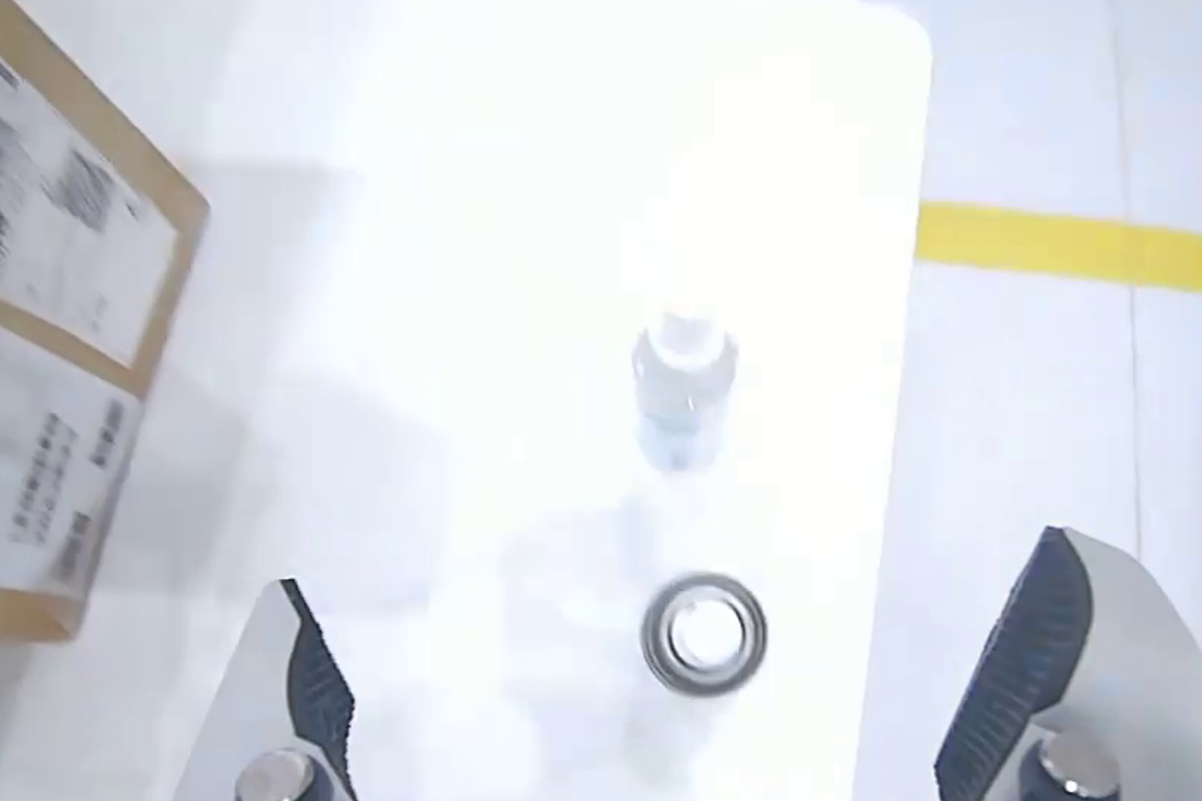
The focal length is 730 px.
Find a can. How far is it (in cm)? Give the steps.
Pixel: (706, 629)
Opposite edges: (703, 573), (703, 699)
Size in pixels = 699 − 573 = 126 px
Actual size ≈ 5.6 cm
Distance = focal length × actual size / size in pixels = 730 × 5.6 / 126 = 32.4 cm
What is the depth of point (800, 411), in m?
0.353
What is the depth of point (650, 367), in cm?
25.4
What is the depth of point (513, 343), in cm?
35.7
